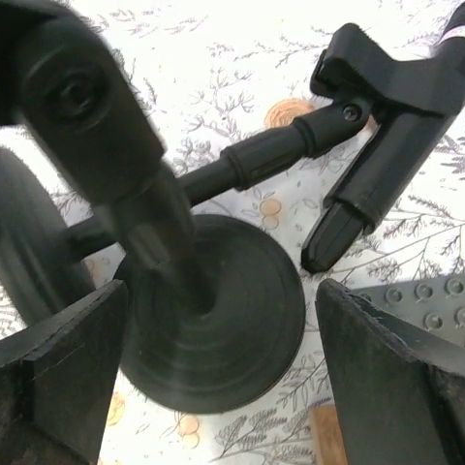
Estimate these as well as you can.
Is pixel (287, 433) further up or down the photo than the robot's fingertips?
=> Down
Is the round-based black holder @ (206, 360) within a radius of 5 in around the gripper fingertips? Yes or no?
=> Yes
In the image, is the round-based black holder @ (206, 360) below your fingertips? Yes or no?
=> Yes
